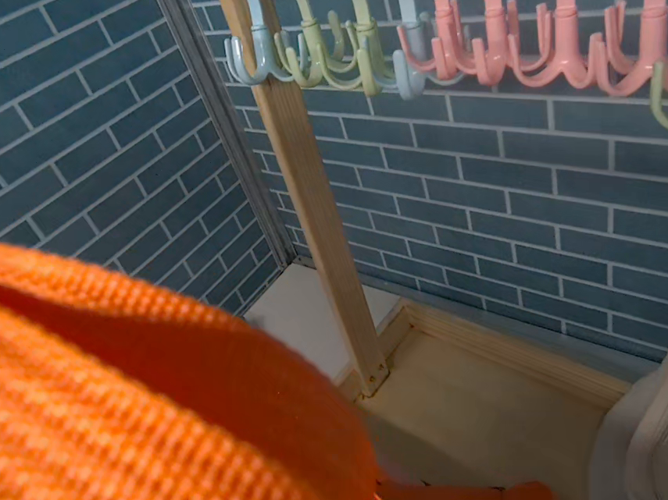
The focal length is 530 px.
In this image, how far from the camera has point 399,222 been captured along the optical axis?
32.39 inches

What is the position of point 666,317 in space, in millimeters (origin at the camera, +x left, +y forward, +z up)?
(-404, 624, -75)

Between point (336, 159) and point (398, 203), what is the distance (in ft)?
0.384

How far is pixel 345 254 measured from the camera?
2.087 ft

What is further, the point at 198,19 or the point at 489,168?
the point at 198,19

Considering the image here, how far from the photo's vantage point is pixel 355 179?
0.822 m

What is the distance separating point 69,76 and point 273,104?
380 millimetres

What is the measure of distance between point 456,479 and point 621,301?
0.953ft

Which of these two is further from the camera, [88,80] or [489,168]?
[88,80]

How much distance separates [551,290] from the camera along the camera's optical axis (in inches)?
28.05

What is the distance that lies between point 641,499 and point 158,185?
74.3 centimetres

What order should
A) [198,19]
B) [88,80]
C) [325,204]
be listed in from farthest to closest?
[198,19] → [88,80] → [325,204]

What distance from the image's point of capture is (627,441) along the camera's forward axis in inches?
20.75

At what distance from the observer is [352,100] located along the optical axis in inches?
28.45

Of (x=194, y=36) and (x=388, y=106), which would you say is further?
(x=194, y=36)

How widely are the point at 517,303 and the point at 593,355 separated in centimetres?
11.9

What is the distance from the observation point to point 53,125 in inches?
28.39

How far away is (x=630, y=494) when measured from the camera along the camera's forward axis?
50.3 cm

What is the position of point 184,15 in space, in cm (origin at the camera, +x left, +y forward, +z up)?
(22.5, 80.0, 33.5)

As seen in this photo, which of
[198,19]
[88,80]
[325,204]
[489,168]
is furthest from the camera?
[198,19]

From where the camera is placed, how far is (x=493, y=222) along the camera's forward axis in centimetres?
70.1

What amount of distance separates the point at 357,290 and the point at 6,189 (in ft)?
1.538

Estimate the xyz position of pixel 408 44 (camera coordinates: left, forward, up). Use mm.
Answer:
(-53, 361, 134)
